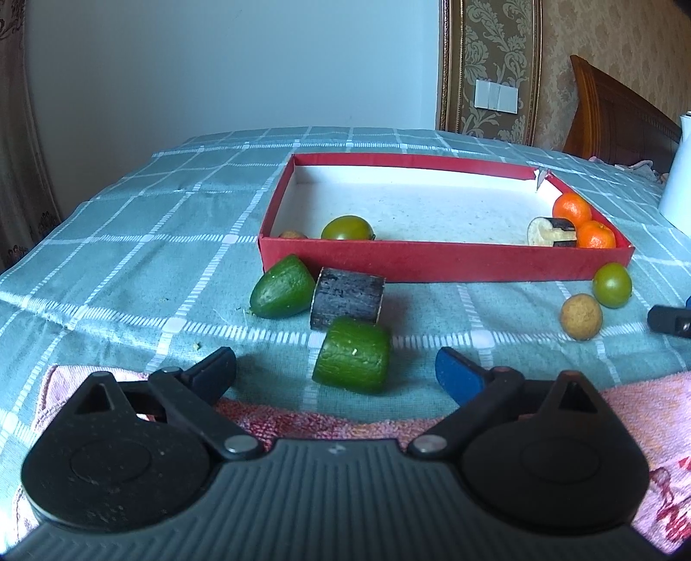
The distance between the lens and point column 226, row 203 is 12.5 inches.
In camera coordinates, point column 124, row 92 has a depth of 25.4 inches.
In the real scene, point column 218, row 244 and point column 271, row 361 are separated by 5.3 inches, point to point.
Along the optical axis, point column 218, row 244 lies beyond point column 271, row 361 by 3.8 inches.
